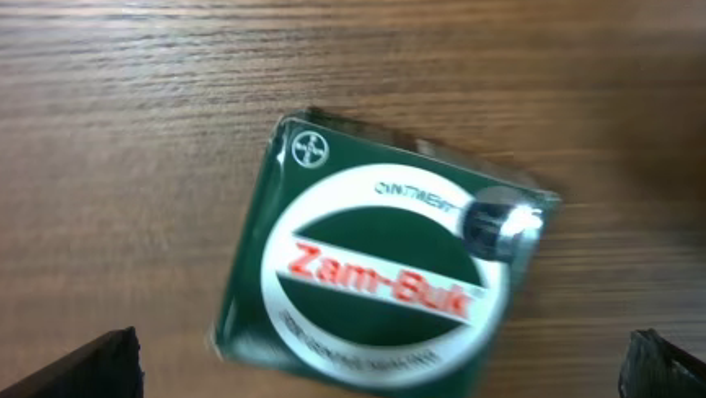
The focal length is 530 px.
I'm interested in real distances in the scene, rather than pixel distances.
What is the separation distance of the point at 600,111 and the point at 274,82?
86mm

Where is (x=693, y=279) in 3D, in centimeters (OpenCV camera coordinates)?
(9.7, 2.3, 14.5)

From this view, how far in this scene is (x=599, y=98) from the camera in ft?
0.438

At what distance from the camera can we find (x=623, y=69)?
0.131 meters

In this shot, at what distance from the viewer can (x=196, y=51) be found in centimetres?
13.8

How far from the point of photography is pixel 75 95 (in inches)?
5.67

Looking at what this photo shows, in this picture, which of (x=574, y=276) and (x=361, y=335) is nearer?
(x=361, y=335)

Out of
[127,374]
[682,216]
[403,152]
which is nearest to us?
[127,374]

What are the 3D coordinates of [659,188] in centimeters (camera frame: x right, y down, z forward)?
(8.4, -0.3, 13.9)

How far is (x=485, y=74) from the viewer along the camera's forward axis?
0.134 m

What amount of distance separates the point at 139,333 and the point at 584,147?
0.453ft

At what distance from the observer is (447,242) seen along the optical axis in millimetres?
120

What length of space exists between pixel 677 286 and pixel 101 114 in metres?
0.167

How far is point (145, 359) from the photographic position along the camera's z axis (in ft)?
0.541

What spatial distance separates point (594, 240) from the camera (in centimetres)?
14.4

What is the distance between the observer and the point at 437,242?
12.0 centimetres

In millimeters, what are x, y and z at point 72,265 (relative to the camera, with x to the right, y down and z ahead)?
(-80, 19, 158)

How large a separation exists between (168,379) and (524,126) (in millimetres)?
128

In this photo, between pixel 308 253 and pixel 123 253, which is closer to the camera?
pixel 308 253

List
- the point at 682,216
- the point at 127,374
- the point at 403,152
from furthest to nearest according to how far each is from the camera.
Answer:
the point at 682,216 > the point at 403,152 > the point at 127,374

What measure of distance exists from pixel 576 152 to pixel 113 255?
0.434 ft

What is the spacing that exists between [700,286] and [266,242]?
122 millimetres

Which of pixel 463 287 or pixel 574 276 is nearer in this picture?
pixel 463 287
